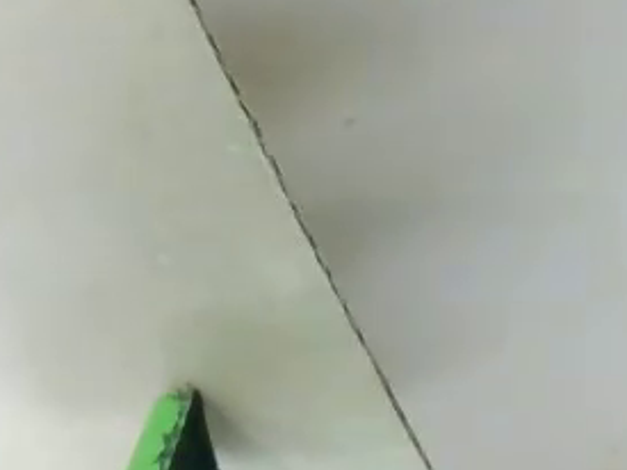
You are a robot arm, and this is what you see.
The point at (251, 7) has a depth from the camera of 270 millimetres.
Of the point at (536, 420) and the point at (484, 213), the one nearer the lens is the point at (484, 213).
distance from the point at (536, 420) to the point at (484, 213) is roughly 116 millimetres
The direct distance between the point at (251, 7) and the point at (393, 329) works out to 141 millimetres.
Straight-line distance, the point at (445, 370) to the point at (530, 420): 59 millimetres.
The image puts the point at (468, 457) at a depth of 373 millimetres.
